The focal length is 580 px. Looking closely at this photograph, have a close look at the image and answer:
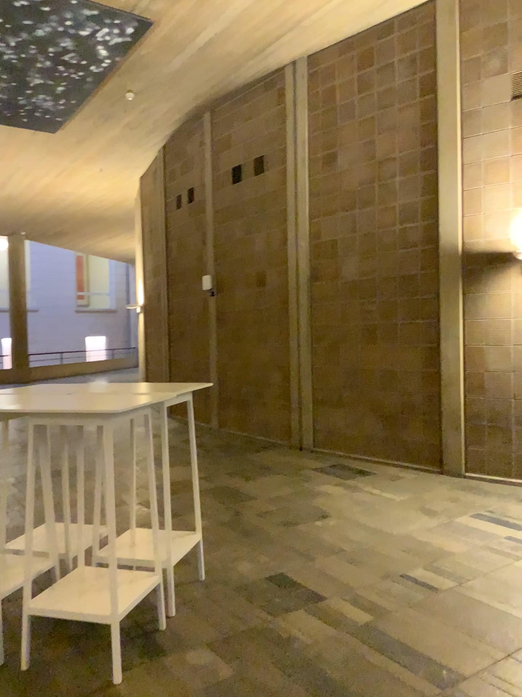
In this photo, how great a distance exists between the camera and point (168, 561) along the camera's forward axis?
306 centimetres

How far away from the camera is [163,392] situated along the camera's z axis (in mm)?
3043

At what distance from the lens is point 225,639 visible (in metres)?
2.79

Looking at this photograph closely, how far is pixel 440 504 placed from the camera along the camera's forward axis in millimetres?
4695

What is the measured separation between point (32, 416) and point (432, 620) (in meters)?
2.23

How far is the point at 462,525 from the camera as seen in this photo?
14.0 feet

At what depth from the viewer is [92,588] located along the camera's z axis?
271cm

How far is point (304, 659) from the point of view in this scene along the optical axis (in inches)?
103

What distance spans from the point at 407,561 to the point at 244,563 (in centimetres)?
104

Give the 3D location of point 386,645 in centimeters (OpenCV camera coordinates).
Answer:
(59, 142, 271)

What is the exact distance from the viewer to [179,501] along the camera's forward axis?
4.72 metres

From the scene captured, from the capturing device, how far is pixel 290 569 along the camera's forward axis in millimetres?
3570

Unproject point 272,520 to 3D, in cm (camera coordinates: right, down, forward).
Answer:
(9, 138, 446)

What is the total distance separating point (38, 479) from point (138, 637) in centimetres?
105

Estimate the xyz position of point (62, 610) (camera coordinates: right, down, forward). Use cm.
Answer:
(-86, 117, 253)
